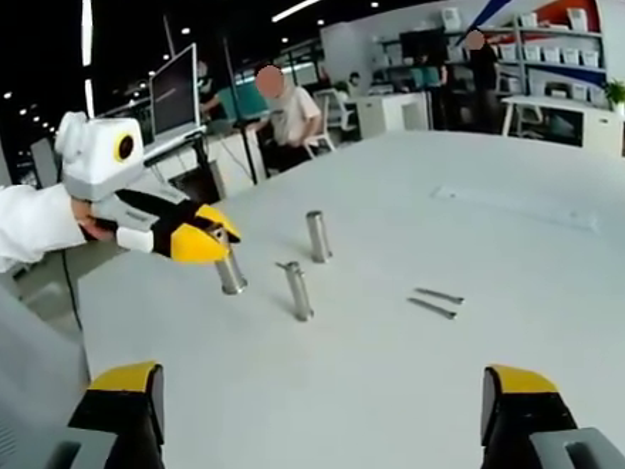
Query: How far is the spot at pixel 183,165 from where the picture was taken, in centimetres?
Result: That's 186.2cm.
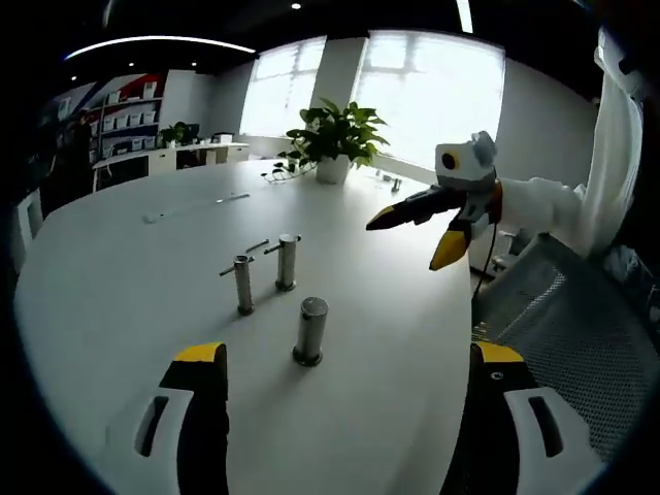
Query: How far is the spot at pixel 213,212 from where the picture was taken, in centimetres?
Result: That's 40.4cm.
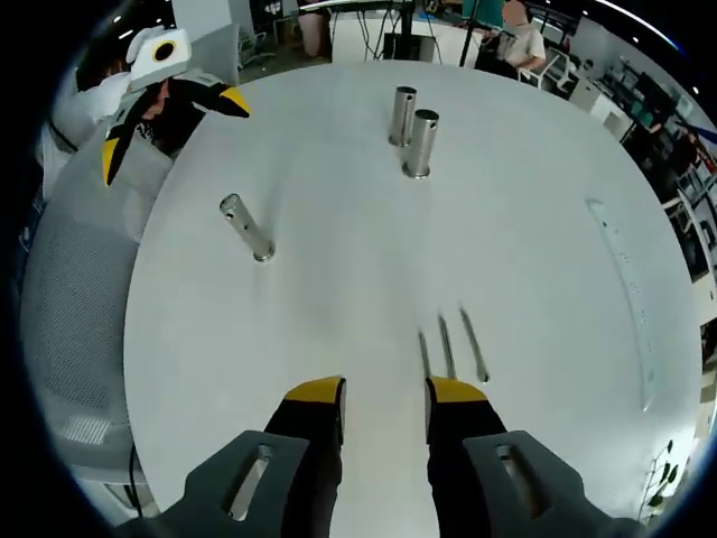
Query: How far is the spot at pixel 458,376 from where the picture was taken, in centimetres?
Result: That's 13.8cm.
